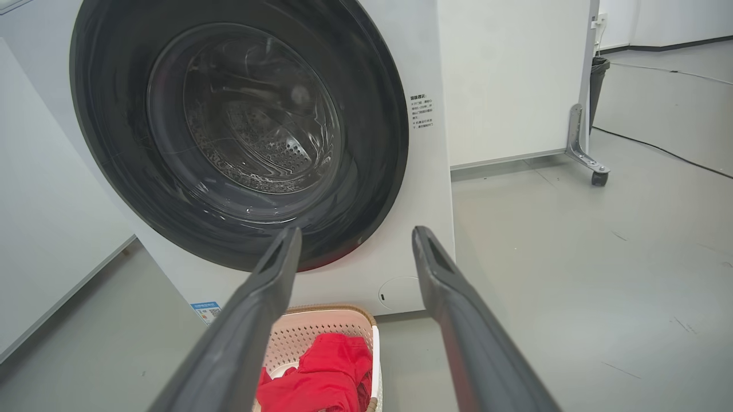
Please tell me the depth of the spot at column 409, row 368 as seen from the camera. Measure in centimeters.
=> It's roughly 56.4 cm from the lens.
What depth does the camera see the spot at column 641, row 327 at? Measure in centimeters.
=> The camera is 52.2 cm from the spot at column 641, row 327.
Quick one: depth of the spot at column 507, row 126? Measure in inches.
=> I'd say 38.9 in.
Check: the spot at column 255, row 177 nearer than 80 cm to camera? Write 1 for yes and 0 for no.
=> 1
